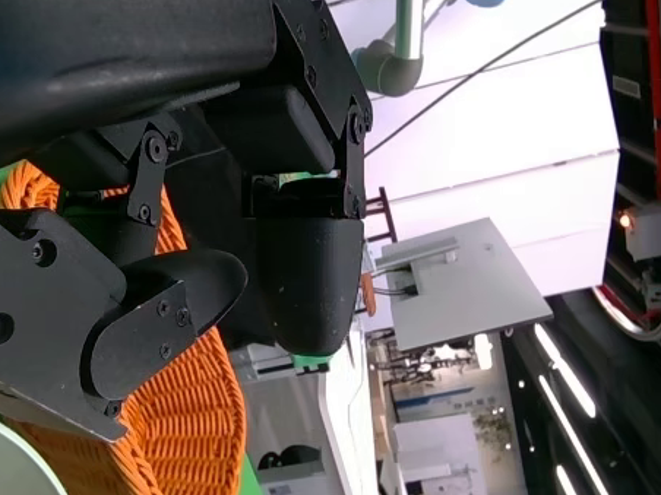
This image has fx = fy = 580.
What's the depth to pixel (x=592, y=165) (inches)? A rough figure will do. 84
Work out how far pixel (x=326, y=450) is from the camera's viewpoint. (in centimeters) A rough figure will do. 116
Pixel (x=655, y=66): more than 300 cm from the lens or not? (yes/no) yes
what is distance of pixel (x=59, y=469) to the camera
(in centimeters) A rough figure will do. 33
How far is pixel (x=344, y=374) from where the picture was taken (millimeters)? 1416
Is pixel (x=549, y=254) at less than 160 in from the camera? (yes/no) yes
